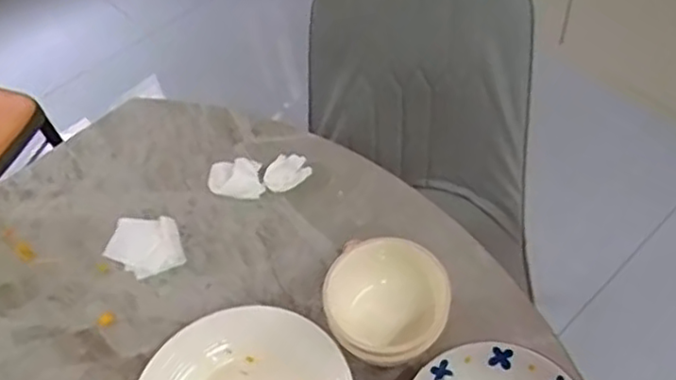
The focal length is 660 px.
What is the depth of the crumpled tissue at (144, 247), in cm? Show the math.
Endpoints: (102, 254), (185, 254)
Physical span ≈ 10.0 cm
Span in the image = 185 − 102 = 83 px
Distance = focal length × physical span / span in the image = 660 × 10.0 / 83 = 79.5 cm
